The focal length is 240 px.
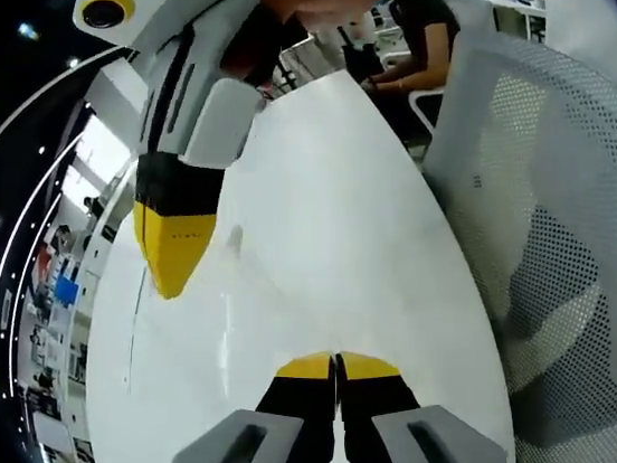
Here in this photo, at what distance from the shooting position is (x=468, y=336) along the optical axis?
0.14m

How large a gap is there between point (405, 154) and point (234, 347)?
305mm

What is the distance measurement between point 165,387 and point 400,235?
0.39 m

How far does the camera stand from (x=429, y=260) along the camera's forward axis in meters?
0.18

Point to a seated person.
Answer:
[416,41]

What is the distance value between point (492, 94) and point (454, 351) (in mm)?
200

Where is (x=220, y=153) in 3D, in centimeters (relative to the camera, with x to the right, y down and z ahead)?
(-2.9, -2.6, 7.2)

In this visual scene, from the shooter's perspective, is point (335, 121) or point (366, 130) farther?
point (335, 121)

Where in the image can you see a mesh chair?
(561, 232)

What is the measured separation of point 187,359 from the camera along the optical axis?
0.852ft

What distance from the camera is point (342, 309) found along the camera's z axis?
0.20m

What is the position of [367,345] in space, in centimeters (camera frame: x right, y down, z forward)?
(4.7, 9.3, 17.4)

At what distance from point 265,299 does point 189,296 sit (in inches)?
6.23

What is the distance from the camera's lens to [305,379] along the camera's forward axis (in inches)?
3.05

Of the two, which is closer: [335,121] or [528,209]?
[528,209]

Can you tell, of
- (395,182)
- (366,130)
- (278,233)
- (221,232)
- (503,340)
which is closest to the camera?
(503,340)

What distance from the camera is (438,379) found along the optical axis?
130 millimetres

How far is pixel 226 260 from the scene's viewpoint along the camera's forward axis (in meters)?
0.32

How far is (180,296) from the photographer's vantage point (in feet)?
1.10
